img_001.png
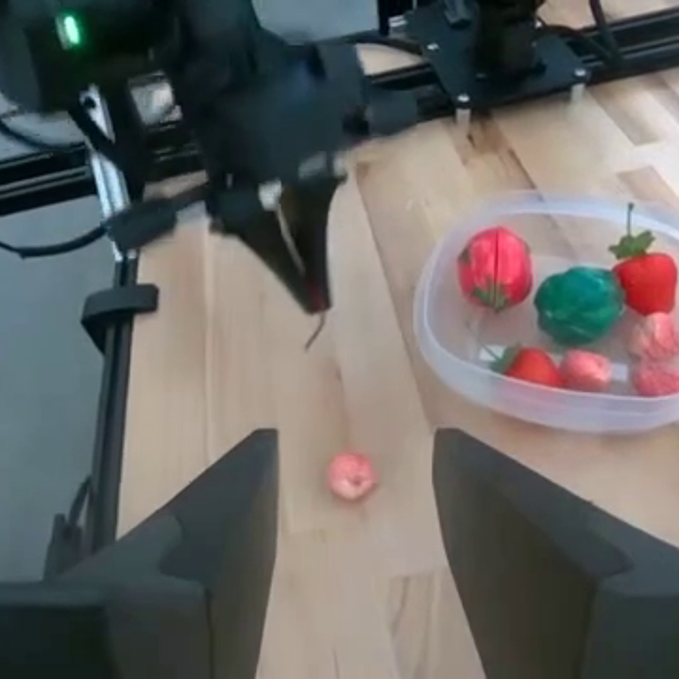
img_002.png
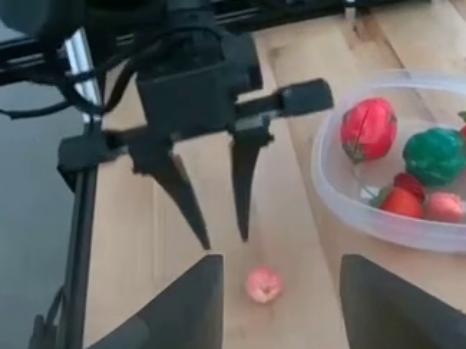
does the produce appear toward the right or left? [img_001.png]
right

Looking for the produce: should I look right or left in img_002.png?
right

